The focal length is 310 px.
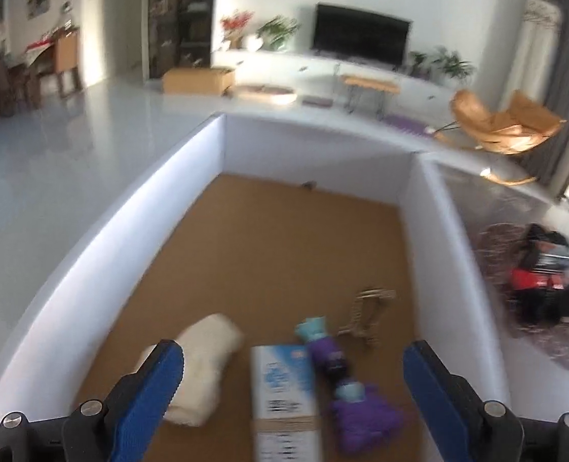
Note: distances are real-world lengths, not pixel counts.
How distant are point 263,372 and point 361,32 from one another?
3155 millimetres

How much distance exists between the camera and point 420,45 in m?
2.48

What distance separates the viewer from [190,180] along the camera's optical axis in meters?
0.40

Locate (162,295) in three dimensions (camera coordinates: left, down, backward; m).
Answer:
(0.123, 0.063, -0.297)

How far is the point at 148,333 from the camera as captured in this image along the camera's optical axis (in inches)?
10.29

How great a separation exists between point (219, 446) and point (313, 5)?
3403 mm

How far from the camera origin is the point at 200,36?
3008mm

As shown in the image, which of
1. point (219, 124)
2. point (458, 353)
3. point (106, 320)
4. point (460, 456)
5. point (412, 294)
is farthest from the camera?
point (219, 124)

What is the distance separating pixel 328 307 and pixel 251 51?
320.1cm

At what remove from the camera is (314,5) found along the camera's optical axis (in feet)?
8.41

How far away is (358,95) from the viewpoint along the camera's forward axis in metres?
2.79

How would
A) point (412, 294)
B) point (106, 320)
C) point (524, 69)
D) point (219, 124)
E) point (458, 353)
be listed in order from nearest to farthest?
point (458, 353)
point (106, 320)
point (412, 294)
point (219, 124)
point (524, 69)

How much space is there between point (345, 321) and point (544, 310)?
0.879 ft

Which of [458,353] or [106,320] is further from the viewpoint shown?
[106,320]

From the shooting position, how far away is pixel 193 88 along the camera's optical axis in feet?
9.01

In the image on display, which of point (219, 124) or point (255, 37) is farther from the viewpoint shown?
point (255, 37)

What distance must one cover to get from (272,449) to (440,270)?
0.21 m

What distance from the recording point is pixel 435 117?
2.56 meters

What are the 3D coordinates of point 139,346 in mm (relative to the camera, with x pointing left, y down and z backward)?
(131, 100, -250)

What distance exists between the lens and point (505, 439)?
0.161 feet

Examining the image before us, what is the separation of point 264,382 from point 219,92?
9.544 ft

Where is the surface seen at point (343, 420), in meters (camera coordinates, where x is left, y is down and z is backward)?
(-0.043, 0.135, -0.196)

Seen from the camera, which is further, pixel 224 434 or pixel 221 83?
pixel 221 83
